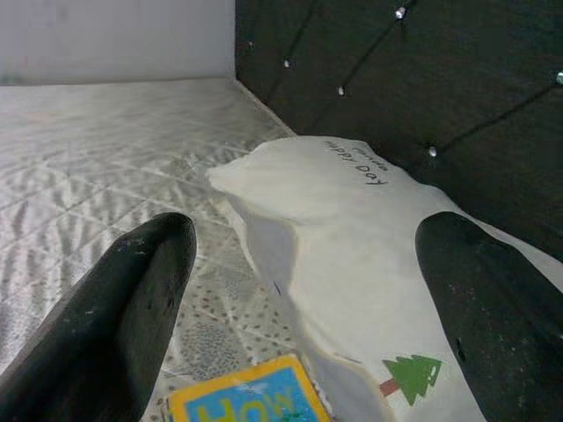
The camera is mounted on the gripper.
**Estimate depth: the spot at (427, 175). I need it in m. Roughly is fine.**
About 0.60 metres

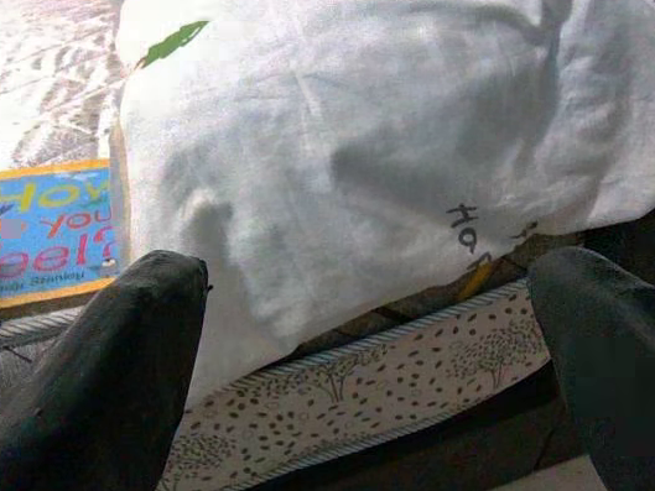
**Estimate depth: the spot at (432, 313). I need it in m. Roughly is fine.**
About 0.35 metres

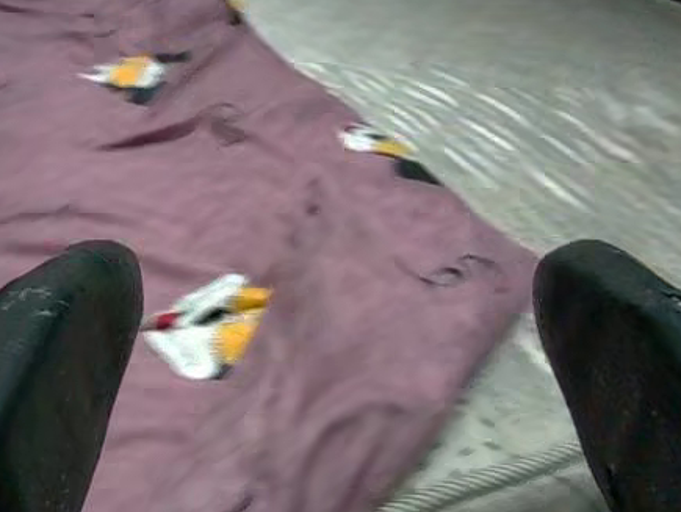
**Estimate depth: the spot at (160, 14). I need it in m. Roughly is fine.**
About 0.84 metres

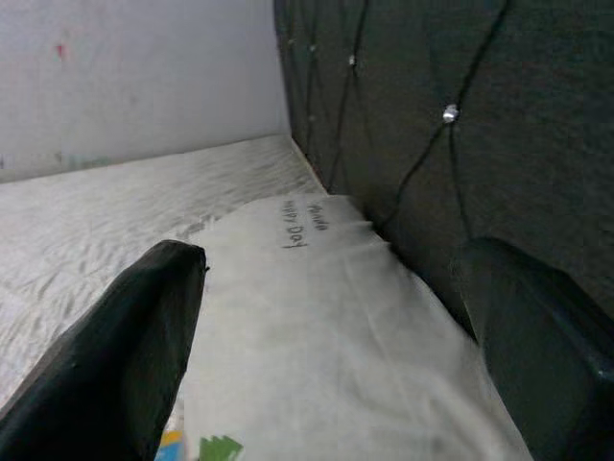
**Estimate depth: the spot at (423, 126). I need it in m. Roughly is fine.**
About 0.42 metres

